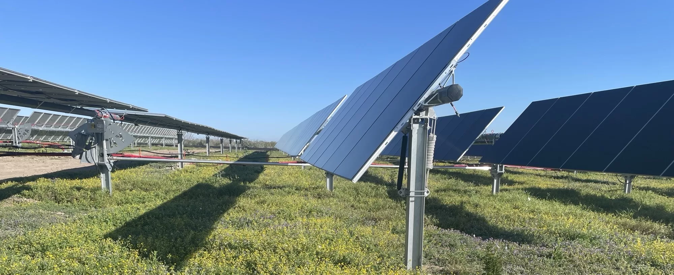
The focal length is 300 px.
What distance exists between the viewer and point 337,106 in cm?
1633

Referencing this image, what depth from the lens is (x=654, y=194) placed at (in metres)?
12.8

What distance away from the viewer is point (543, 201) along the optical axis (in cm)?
1075

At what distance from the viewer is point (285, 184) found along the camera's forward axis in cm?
1369

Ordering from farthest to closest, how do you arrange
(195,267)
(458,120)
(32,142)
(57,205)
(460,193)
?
(458,120), (32,142), (460,193), (57,205), (195,267)

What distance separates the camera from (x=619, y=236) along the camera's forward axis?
705 cm

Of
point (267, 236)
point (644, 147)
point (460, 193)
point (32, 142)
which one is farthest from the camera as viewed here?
point (32, 142)

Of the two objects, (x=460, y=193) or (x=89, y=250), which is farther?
(x=460, y=193)

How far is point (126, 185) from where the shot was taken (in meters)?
12.2

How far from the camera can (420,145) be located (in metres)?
4.69

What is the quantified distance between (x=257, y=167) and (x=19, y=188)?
500 inches

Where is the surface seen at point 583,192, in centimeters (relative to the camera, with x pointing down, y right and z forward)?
(232, 1046, 1271)

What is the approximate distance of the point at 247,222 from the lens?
25.8 ft

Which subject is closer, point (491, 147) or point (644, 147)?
point (644, 147)

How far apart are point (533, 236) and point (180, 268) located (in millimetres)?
7655

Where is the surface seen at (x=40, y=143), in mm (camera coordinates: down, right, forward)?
(297, -15334, 15516)

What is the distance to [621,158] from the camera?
7875 millimetres

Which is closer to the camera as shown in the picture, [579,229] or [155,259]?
[155,259]

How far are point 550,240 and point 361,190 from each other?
6.70 meters

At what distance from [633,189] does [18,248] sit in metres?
21.9

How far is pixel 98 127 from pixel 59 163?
20.0 m

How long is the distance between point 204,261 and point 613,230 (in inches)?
375

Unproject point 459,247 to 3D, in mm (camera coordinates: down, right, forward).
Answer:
(2321, 2595, 6328)
